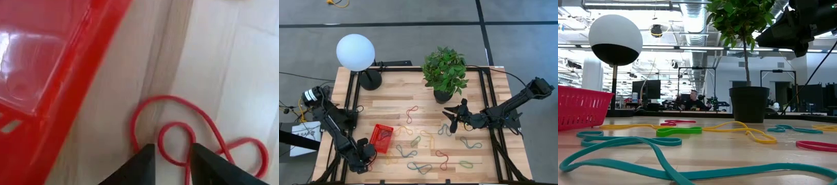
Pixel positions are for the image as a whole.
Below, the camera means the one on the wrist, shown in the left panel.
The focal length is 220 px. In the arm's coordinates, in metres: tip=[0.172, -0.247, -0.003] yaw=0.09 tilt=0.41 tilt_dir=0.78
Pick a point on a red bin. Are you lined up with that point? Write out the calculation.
Red bin: pixel (16, 92)
Going straight down, the gripper lands at: (168, 149)
Offset right in the image: about -0.072 m
Offset up in the image: about 0.031 m
Image right, in the arm's axes = (cos(yaw), sin(yaw)) = (cos(0.09), sin(0.09)) = (0.996, 0.090)
Image up, in the arm's axes = (-sin(yaw), cos(yaw)) = (-0.090, 0.996)
Move = offset right * image right + offset up * image up = -0.072 * (0.996, 0.090) + 0.031 * (-0.090, 0.996) = (-0.075, 0.024) m
Goal = tip + move = (0.172, -0.247) + (-0.075, 0.024) = (0.097, -0.223) m
Distance to move = sqrt((-0.075)^2 + 0.024^2) = 0.079 m
Lined up (within 0.02 m)? 0.079 >= 0.02, so no
